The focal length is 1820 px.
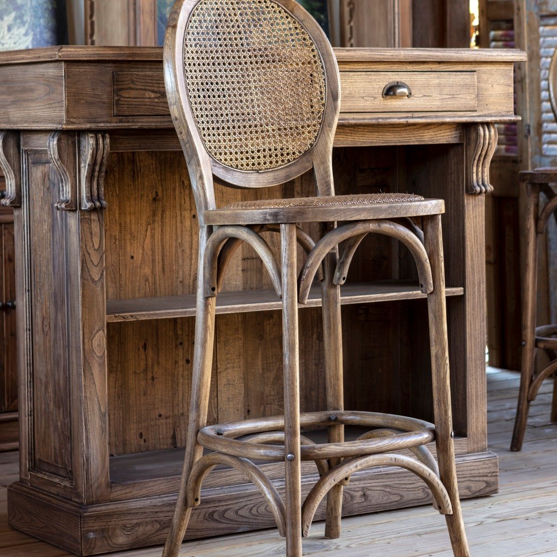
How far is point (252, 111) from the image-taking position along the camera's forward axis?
3.88 meters

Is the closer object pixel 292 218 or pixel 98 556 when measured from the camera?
pixel 292 218

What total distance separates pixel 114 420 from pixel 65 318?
0.61m

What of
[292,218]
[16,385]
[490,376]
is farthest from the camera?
[490,376]

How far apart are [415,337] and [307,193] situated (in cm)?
52

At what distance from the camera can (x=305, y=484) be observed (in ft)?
14.2

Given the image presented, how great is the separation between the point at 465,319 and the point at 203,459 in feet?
3.94

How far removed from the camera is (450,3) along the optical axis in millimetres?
7052

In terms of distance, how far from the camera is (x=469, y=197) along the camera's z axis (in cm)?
461

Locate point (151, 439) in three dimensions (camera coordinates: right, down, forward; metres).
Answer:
(-0.32, 0.41, 4.61)

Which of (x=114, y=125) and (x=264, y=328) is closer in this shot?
(x=114, y=125)

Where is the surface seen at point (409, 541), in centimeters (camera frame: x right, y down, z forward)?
(29, 58, 404)

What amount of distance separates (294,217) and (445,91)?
1310 millimetres

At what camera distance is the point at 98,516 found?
12.9 feet

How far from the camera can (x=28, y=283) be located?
4.19 meters

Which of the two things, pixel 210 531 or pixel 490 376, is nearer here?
pixel 210 531

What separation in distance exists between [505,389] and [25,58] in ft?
11.8

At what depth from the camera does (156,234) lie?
14.9 feet

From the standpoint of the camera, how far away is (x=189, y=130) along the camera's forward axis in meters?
3.64

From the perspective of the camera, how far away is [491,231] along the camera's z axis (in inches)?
304

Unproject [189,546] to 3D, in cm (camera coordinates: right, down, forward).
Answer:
(-20, 60, 404)

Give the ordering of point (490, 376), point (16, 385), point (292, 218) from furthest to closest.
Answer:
point (490, 376), point (16, 385), point (292, 218)

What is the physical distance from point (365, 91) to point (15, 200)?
2.80 ft
